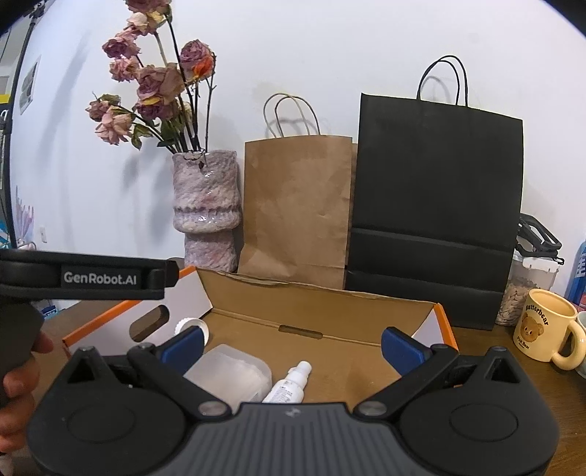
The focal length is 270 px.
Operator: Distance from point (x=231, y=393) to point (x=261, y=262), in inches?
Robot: 12.6
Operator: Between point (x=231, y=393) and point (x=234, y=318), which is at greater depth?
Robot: point (x=234, y=318)
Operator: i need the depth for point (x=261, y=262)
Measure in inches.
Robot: 19.8
